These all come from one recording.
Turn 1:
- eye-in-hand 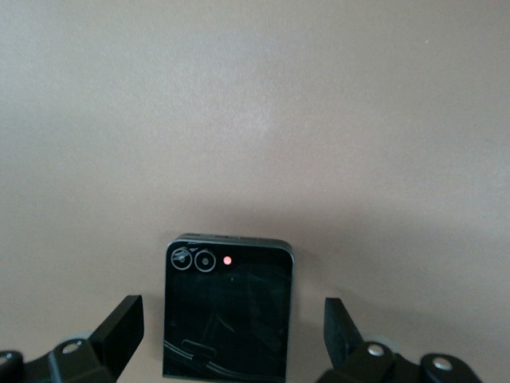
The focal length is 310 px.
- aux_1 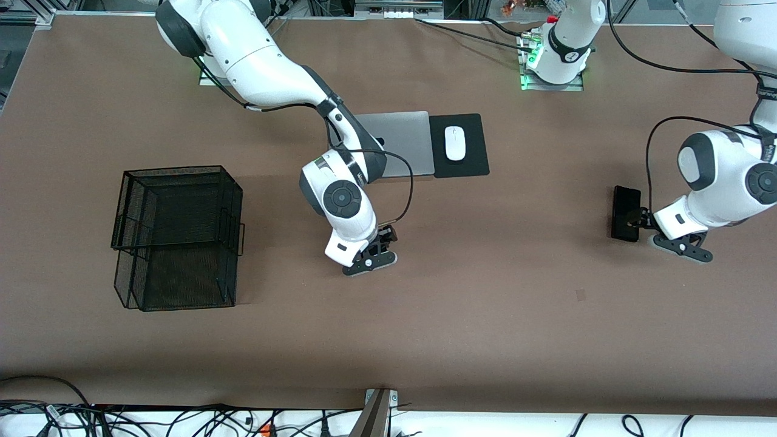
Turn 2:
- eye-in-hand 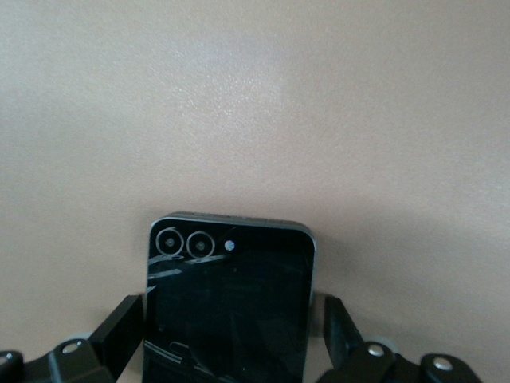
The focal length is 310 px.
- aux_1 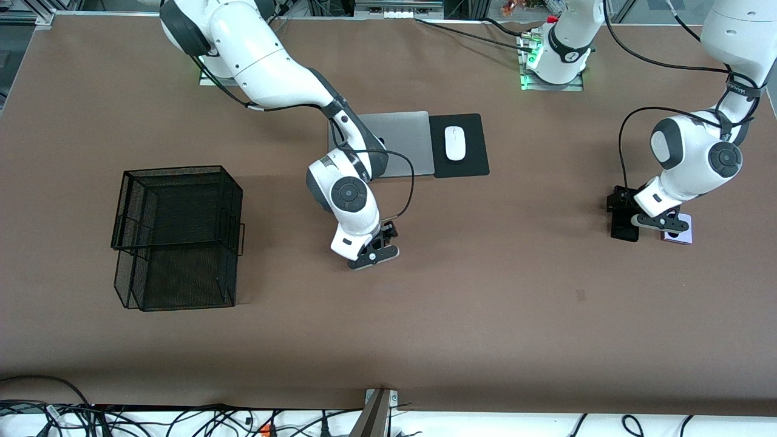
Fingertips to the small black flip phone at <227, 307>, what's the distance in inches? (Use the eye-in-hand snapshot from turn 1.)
It measures 0.4 in.

